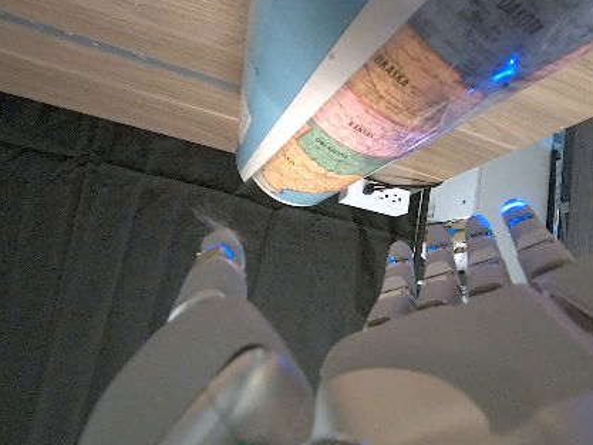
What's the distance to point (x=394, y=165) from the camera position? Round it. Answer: 21 inches
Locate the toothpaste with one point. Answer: Not found
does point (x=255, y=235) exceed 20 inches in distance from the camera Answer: Yes
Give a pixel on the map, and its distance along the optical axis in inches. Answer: (x=411, y=56), 4 inches
